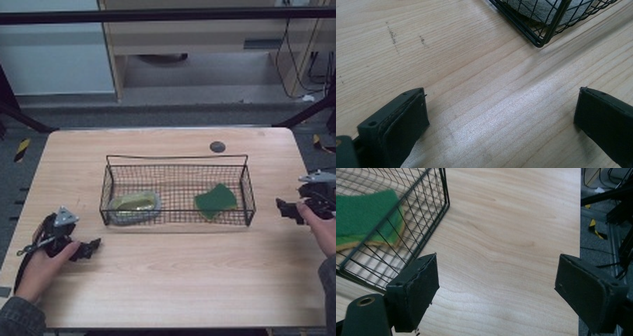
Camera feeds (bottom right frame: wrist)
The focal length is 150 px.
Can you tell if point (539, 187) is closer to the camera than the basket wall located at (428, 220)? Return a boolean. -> False
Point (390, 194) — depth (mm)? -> 193 millimetres.
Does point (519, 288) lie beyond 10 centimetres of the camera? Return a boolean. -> True
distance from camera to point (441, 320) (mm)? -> 153 millimetres.
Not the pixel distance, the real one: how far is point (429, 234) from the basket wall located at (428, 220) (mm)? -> 21 millimetres.
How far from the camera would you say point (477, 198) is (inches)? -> 9.4 inches.
